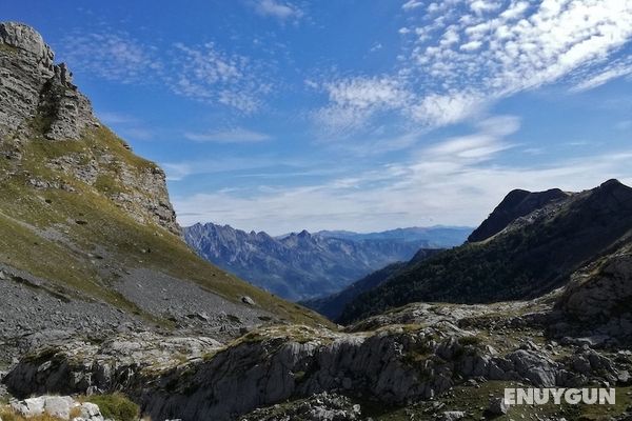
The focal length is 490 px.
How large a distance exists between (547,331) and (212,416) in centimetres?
2511

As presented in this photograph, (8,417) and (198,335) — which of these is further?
(198,335)

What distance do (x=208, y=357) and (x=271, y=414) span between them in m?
11.4

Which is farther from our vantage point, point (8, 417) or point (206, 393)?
point (206, 393)

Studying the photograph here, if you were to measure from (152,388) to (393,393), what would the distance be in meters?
20.6

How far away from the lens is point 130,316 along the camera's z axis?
7844cm

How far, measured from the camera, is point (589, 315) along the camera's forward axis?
35.3 meters

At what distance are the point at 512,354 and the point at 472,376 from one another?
2.95 metres

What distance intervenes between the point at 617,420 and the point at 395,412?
11.4 metres

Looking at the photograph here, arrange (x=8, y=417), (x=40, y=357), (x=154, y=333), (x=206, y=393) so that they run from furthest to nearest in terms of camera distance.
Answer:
(x=154, y=333)
(x=40, y=357)
(x=206, y=393)
(x=8, y=417)

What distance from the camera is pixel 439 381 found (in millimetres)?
29922

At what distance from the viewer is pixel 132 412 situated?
25047mm

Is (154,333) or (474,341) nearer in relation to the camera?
(474,341)

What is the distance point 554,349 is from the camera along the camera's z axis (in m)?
31.7

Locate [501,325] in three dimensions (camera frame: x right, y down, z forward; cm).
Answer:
(1446, 897, 3784)

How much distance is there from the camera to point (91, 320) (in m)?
70.5

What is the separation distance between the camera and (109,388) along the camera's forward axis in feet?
141

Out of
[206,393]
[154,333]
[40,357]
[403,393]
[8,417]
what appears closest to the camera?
[8,417]

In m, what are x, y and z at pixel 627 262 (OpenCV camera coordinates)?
(23.11, 3.87, 36.12)

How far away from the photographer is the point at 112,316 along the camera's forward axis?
246 ft

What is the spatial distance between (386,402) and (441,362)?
4.40 m

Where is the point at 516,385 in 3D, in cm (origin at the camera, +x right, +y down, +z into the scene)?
(1156, 1010, 2802)

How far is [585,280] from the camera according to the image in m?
37.9
